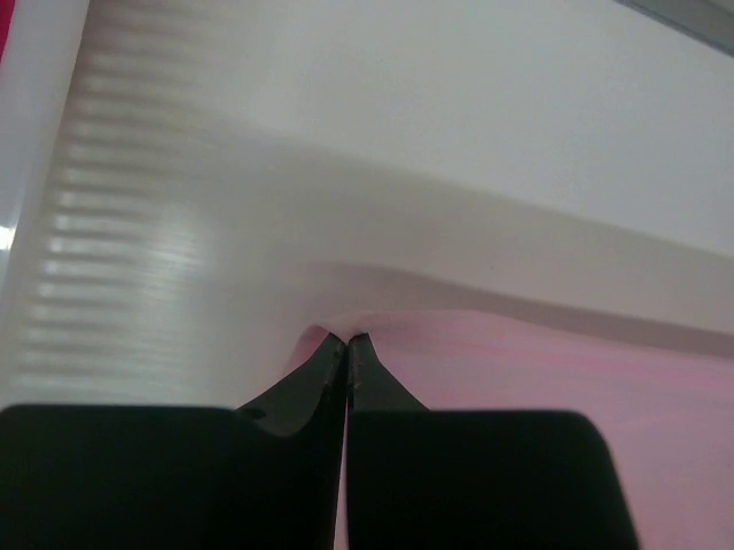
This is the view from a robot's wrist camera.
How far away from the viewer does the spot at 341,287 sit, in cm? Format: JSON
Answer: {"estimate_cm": 23.9}
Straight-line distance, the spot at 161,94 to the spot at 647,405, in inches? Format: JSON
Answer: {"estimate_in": 14.4}
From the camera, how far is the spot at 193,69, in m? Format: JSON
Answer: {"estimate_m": 0.209}
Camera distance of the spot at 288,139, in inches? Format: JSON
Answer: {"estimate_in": 8.8}
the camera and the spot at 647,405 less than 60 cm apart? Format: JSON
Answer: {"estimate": true}
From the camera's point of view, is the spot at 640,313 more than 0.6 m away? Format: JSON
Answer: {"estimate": false}
